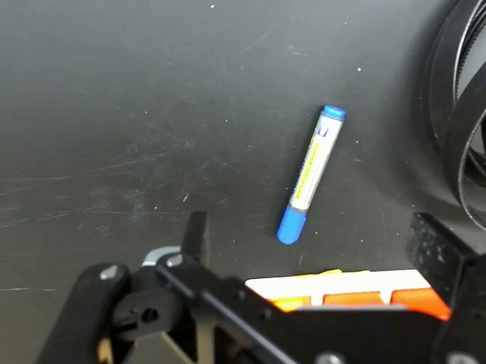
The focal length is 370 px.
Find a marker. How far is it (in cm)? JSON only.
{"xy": [332, 115], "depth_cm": 28.7}
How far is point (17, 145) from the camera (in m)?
0.313
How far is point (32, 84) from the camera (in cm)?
29.2
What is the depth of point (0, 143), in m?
0.312
